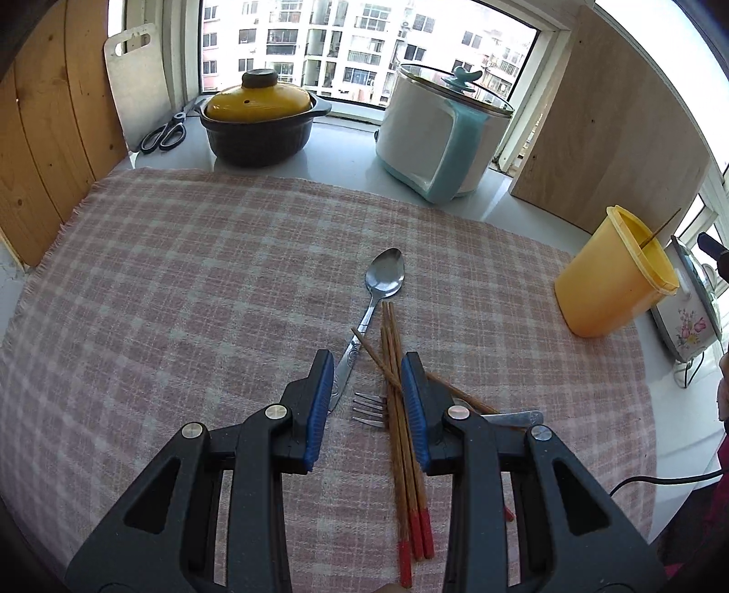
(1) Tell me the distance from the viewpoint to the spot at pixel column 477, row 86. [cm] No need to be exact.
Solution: 32
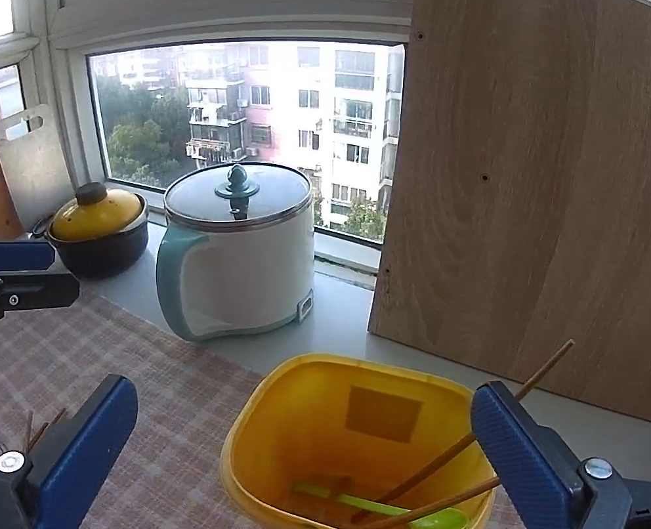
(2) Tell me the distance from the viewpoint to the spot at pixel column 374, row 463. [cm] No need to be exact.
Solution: 29
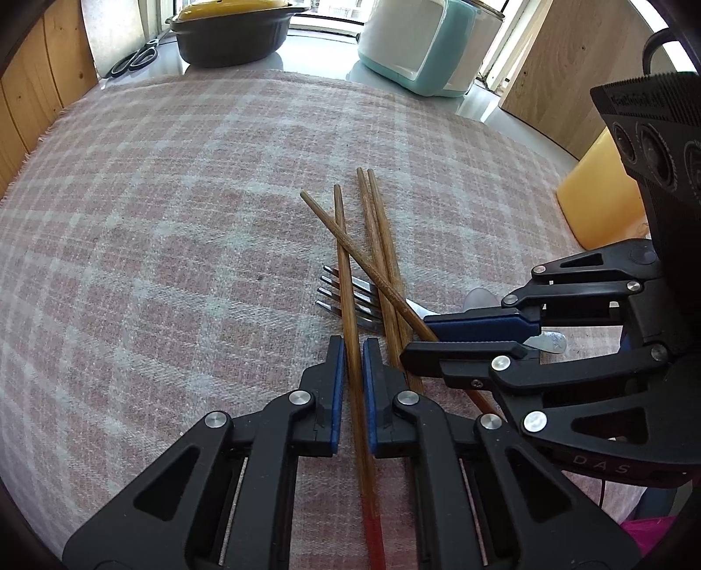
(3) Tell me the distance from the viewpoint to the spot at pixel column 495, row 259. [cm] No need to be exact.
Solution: 17
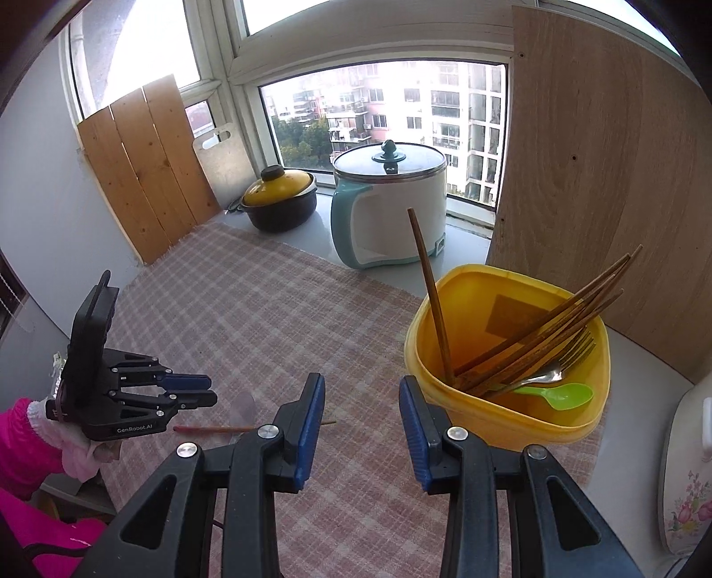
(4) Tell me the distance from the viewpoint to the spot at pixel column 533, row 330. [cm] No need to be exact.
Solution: 20
